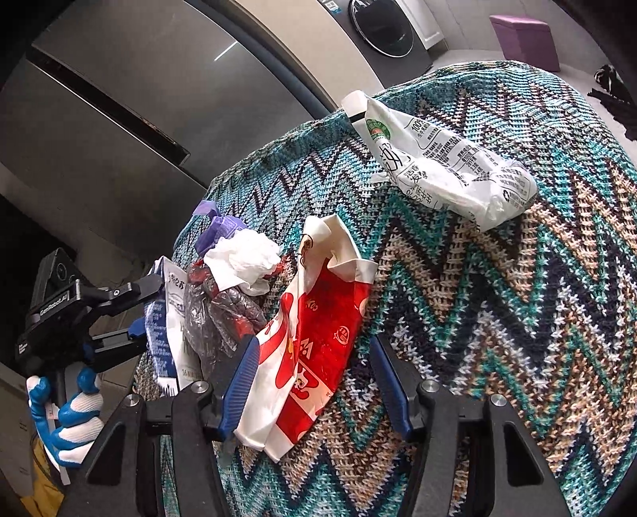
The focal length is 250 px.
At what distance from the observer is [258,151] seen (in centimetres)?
33.8

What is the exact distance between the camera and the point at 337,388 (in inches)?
4.75

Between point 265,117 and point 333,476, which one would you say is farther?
point 265,117

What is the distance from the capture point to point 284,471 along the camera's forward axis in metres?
0.113

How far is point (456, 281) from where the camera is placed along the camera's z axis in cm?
10.7

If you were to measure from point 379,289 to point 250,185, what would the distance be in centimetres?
25.5

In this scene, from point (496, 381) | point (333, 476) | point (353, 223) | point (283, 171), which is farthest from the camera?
point (283, 171)

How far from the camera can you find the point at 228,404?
0.235 feet

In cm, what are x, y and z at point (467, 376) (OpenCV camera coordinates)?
(6.7, 4.3, 8.5)

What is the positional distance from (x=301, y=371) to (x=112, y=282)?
1681mm

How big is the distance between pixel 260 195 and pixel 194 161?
0.682 m

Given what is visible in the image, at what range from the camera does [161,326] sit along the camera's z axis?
6.09 inches

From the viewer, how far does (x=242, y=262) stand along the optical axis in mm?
161

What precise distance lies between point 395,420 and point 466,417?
0.084 feet

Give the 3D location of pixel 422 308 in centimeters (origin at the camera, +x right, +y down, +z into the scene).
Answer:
(5.3, 1.5, 11.2)

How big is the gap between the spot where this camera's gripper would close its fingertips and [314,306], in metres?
0.023

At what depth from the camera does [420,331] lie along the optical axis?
10.8 cm

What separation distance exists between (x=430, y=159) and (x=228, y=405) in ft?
0.495

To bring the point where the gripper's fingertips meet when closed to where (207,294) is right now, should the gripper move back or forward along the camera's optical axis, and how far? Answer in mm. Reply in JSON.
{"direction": "forward", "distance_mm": 32}

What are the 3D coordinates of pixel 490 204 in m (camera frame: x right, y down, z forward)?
(0.069, -0.028, 0.074)

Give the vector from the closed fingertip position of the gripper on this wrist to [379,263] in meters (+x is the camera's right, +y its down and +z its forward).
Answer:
(0.037, -0.044, 0.010)

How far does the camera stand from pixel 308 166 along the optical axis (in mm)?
236

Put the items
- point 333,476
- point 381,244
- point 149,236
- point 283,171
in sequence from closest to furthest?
point 333,476, point 381,244, point 283,171, point 149,236

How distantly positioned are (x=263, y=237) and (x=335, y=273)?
8.5 centimetres

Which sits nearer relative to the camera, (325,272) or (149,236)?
(325,272)

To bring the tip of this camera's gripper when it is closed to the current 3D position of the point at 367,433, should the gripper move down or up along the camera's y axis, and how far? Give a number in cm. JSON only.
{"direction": "down", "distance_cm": 3.9}
